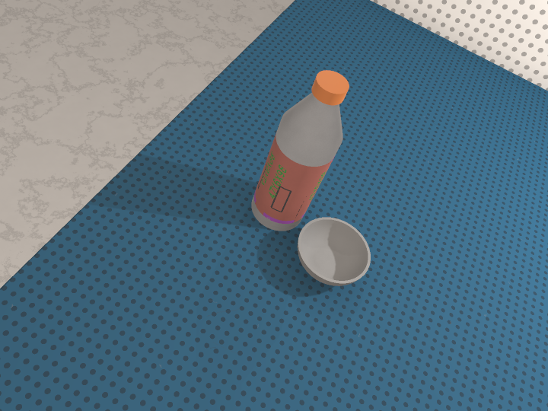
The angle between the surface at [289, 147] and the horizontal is 90 degrees.
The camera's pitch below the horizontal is 51 degrees.
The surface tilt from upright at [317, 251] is 90 degrees.
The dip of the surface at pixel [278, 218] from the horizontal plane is 90 degrees.
